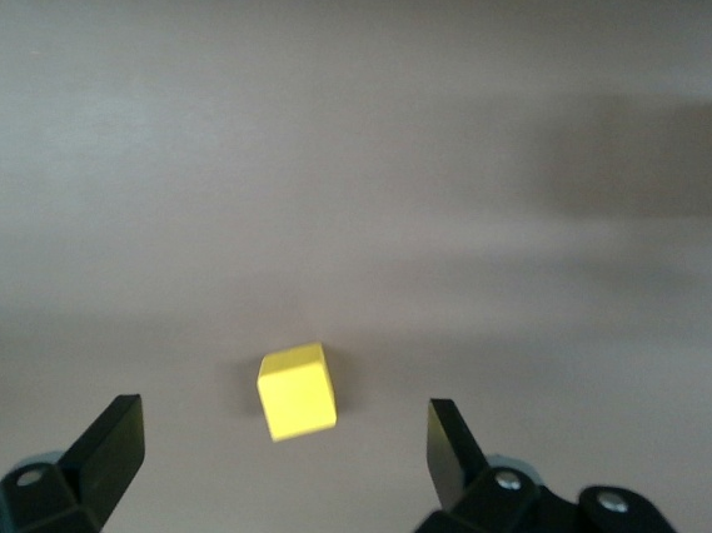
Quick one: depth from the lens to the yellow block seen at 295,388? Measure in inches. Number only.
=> 14.1
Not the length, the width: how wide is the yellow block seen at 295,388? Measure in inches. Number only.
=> 2.1
